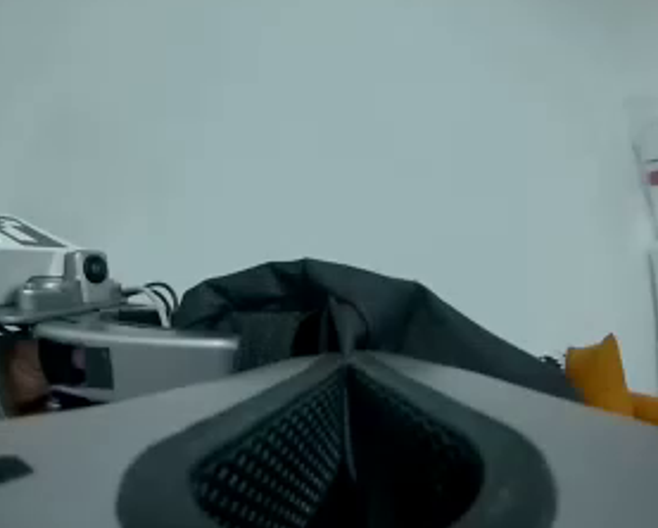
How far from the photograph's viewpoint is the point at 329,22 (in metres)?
0.777

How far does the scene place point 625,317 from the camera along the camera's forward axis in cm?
106.2

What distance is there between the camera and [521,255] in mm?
939

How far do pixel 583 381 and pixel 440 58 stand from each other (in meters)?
0.948

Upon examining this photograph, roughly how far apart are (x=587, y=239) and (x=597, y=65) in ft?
2.315

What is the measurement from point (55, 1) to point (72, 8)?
57mm

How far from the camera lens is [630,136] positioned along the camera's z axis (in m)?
1.056

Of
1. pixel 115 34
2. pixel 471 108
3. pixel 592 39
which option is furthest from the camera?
pixel 592 39

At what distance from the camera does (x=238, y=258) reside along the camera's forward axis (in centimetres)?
76.3

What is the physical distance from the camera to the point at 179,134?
28.15 inches

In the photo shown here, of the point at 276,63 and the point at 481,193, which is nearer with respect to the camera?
the point at 276,63

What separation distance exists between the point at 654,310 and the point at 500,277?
81.3 centimetres

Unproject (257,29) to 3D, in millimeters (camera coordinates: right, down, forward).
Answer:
(-185, -552, 737)

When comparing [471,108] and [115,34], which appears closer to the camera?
[115,34]

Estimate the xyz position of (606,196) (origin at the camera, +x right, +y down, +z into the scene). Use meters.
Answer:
(0.956, -0.183, 1.026)

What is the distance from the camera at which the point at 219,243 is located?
75.1cm

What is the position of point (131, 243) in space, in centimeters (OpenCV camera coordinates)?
(-40.5, -2.6, 70.7)

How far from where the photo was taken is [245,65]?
73.8 cm

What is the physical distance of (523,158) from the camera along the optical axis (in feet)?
3.063

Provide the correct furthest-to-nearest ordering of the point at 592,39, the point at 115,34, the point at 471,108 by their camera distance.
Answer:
the point at 592,39, the point at 471,108, the point at 115,34

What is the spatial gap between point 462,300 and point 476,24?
829 mm

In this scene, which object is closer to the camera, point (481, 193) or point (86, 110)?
point (86, 110)

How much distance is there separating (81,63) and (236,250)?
55.9 cm
